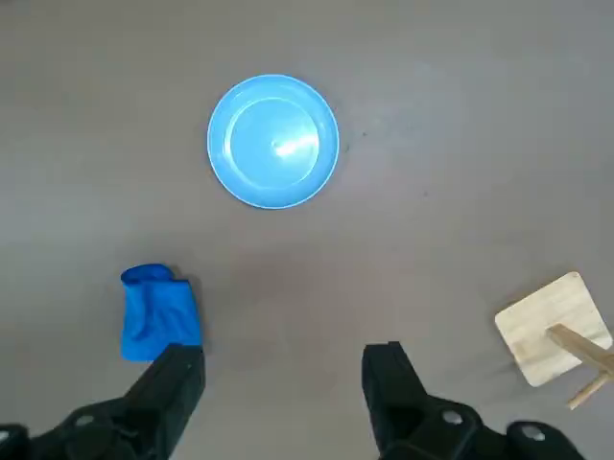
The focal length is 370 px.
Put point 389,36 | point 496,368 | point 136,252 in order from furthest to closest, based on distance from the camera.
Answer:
1. point 496,368
2. point 136,252
3. point 389,36

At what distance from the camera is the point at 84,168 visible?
57.8 cm

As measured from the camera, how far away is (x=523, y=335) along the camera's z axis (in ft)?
2.076

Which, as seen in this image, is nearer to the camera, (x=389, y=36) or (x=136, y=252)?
(x=389, y=36)

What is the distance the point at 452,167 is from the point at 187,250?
0.446 m

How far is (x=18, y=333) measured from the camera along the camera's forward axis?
62.2 centimetres

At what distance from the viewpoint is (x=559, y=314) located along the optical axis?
0.627m

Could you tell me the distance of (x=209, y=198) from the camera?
59.0cm

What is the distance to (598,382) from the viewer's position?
50.5cm

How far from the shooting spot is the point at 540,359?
64.1 cm

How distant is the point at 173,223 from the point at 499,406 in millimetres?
652

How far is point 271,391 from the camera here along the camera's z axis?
64.8cm

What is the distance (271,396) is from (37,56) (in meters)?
0.656

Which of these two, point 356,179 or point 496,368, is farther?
point 496,368

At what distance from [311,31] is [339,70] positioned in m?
0.070

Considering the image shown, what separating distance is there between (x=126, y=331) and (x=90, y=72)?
40.3 centimetres

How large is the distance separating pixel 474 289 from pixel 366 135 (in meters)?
0.316

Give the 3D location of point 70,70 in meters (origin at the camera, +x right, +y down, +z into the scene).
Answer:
(-0.361, -0.247, 0.554)

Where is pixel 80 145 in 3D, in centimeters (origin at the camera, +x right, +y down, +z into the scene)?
(-35.8, -13.8, 57.3)

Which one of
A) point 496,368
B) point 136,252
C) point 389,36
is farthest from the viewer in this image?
point 496,368

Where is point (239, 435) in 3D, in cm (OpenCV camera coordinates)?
(-12.7, 36.3, 66.2)

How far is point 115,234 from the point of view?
597 millimetres
